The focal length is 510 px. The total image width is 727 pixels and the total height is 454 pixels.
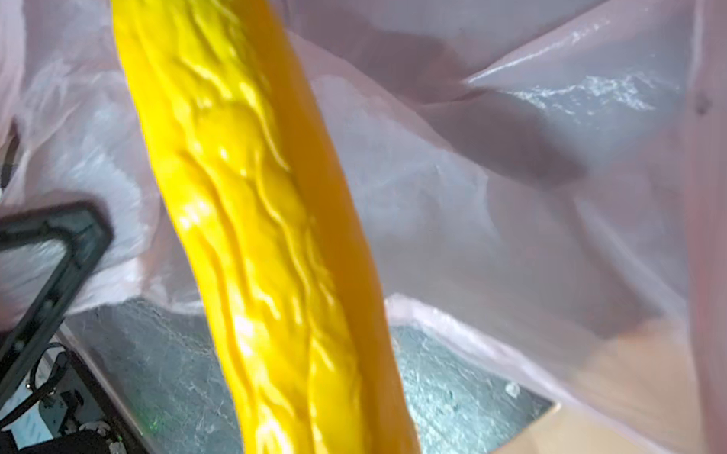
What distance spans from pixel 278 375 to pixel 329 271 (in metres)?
0.015

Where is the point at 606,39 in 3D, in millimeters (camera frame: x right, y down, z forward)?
(108, -78, 244)

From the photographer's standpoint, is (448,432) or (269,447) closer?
(269,447)

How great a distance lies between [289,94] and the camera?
7.6cm

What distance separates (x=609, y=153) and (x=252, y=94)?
0.686ft

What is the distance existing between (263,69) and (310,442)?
0.162ft

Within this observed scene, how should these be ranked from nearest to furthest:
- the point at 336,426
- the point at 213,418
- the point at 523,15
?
1. the point at 336,426
2. the point at 523,15
3. the point at 213,418

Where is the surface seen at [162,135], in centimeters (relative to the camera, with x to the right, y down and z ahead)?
(-3.1, -1.3, 7.7)

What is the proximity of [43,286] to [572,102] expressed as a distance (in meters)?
0.232

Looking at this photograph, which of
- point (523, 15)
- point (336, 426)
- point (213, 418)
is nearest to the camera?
point (336, 426)

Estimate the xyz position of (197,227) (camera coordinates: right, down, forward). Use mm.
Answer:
(-25, 0, 75)

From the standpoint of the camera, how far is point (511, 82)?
26.4cm

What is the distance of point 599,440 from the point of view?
203 mm

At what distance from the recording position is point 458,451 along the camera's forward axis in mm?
268

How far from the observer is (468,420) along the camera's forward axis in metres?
0.266

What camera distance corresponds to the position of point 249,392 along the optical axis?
71 mm

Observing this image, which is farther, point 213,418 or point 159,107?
point 213,418

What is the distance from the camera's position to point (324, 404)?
0.223 ft

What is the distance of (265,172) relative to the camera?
7.2 cm

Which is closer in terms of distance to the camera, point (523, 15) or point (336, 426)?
point (336, 426)

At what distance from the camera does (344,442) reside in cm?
6.8

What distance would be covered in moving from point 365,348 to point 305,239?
1.6cm

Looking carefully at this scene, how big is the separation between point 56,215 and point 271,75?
0.126 m
